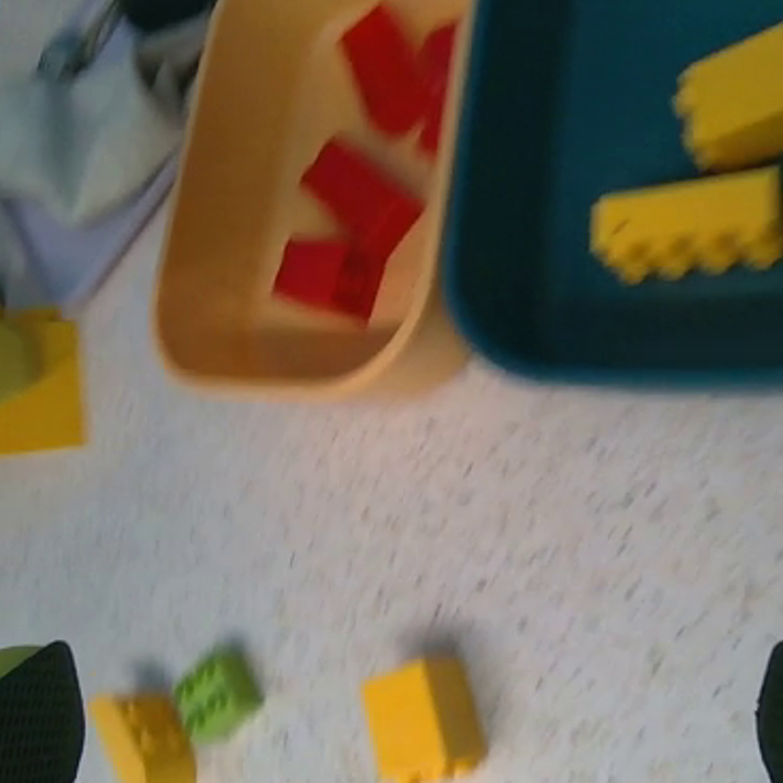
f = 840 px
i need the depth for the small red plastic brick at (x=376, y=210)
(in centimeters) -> 39.8 cm
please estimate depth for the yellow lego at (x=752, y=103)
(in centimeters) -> 29.1 cm
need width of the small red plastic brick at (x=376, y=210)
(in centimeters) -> 3.2 cm
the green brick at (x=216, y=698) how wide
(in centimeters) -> 3.8 cm
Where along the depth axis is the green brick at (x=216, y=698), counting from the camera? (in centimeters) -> 38.3 cm
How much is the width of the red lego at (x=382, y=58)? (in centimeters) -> 3.1 cm
